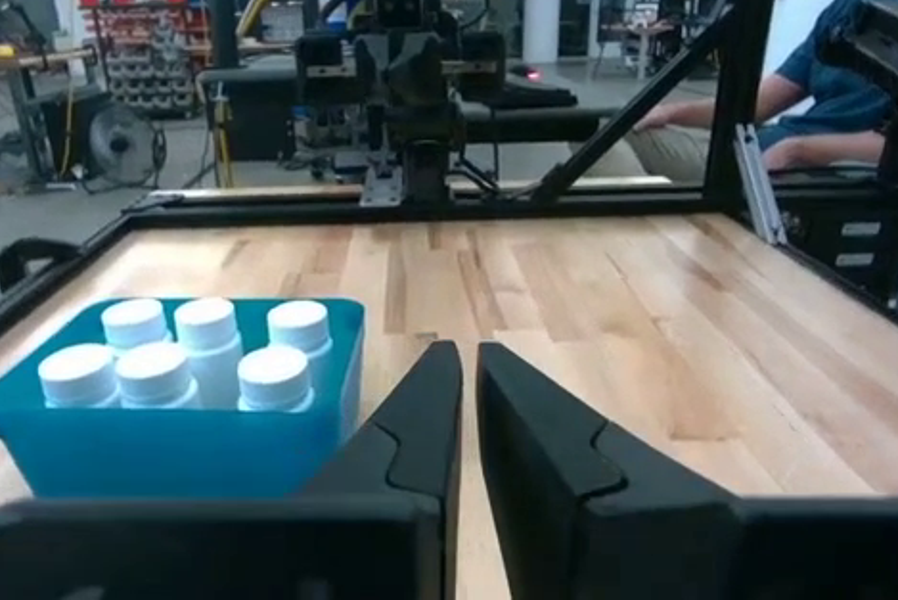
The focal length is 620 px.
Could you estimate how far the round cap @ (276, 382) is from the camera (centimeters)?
30.3 centimeters.
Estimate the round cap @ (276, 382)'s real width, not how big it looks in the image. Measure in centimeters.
3.5 centimeters.
